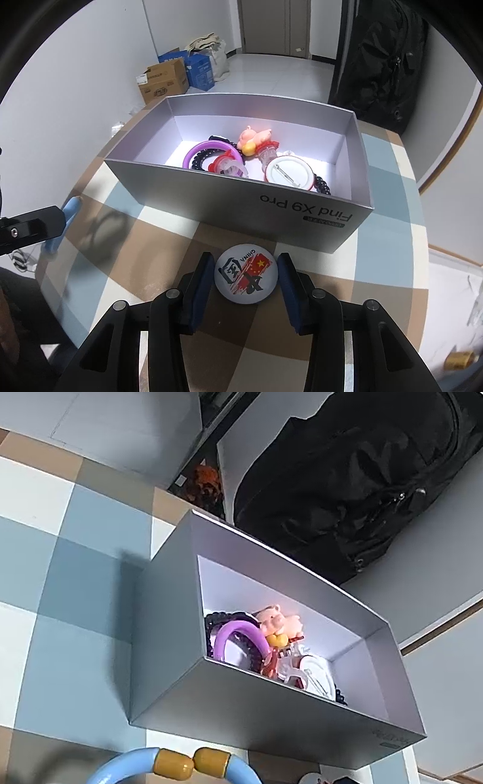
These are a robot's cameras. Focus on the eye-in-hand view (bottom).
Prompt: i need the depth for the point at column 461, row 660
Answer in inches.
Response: 22.4 in

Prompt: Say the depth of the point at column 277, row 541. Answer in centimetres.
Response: 60.2 cm

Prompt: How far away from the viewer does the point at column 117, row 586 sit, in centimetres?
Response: 22.8 cm

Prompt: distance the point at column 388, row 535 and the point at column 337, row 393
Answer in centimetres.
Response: 24.6 cm

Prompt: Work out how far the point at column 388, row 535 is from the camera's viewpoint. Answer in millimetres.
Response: 561 mm

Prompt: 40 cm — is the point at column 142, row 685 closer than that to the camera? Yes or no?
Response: yes

